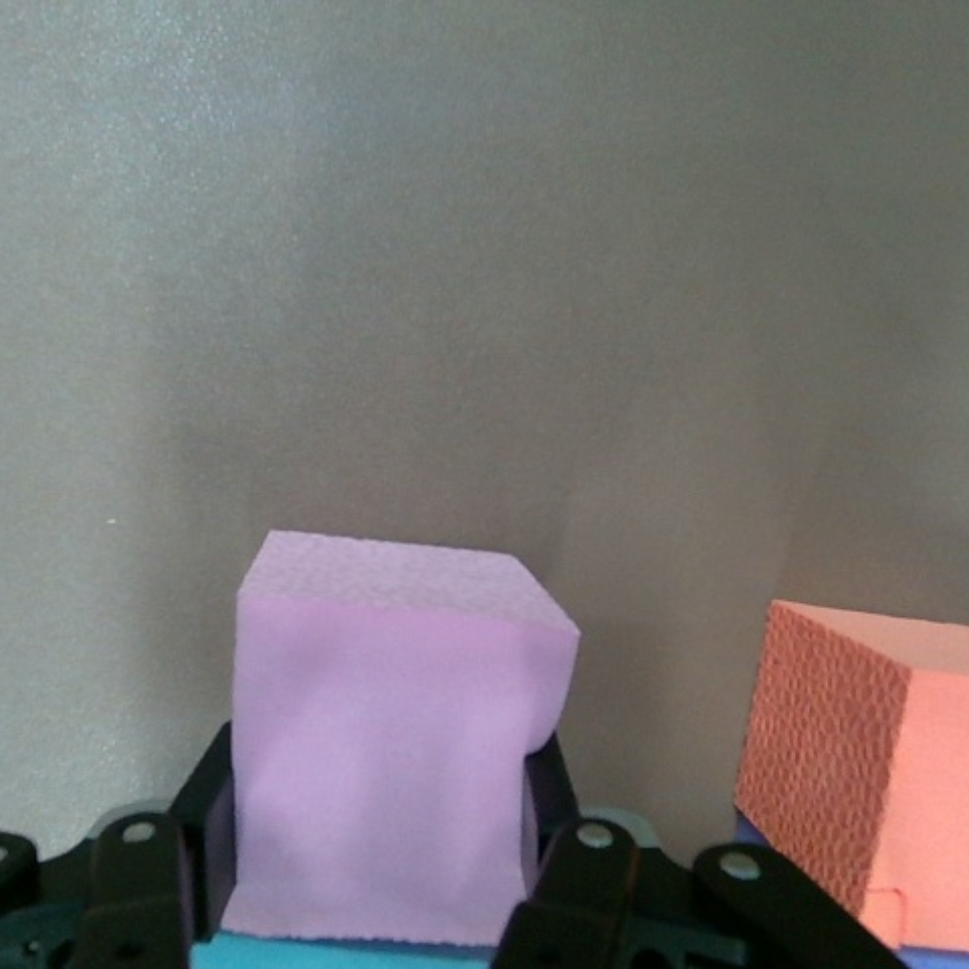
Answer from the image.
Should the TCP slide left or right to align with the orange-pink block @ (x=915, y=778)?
With respect to the fingers, the orange-pink block @ (x=915, y=778) is located on the right.
